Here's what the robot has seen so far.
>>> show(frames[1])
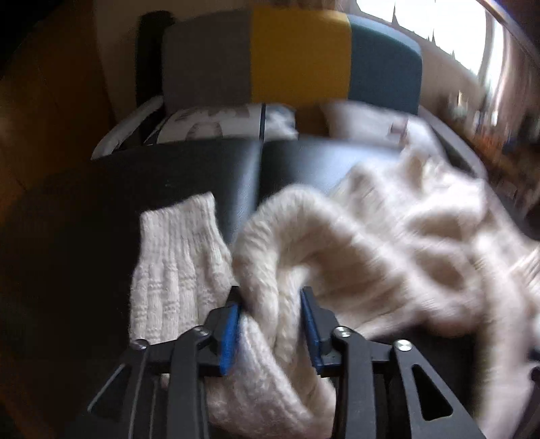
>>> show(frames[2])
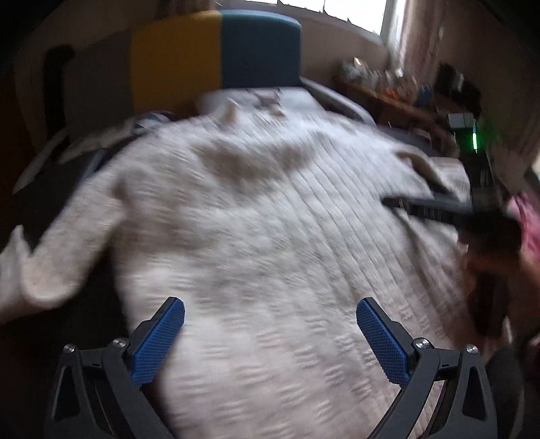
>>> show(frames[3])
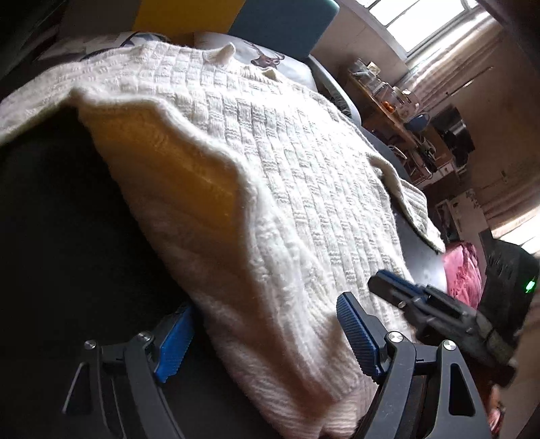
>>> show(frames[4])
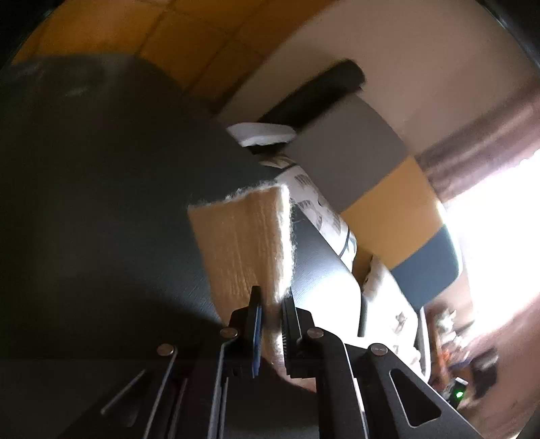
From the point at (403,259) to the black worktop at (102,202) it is 104 cm.
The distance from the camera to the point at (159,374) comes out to 5 cm.
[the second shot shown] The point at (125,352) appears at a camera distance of 6 cm.
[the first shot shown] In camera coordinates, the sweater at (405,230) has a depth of 17 cm.
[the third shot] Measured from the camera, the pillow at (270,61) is 51 cm away.
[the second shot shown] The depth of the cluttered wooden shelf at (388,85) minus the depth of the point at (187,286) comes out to 66 cm.
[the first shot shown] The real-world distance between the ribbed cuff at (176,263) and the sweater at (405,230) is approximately 21 cm.
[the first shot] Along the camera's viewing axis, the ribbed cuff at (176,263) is 15 cm out.
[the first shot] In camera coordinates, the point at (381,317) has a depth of 13 cm.
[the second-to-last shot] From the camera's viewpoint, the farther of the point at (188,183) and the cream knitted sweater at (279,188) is the cream knitted sweater at (279,188).
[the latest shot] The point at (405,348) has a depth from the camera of 71 cm.
